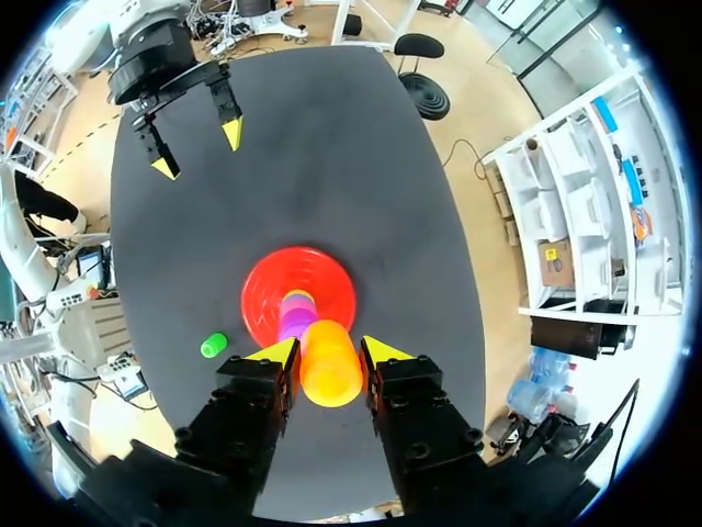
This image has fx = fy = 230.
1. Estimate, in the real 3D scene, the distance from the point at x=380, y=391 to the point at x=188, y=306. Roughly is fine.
About 14 inches
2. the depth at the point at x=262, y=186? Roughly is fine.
About 14 inches
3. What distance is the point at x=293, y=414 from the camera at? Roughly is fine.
About 13 inches
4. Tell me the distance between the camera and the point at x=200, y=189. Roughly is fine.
About 13 inches
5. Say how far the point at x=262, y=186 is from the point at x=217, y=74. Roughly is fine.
About 8 inches
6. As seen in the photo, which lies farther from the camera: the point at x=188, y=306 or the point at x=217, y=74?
The point at x=188, y=306
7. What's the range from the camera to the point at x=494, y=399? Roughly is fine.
About 46 inches
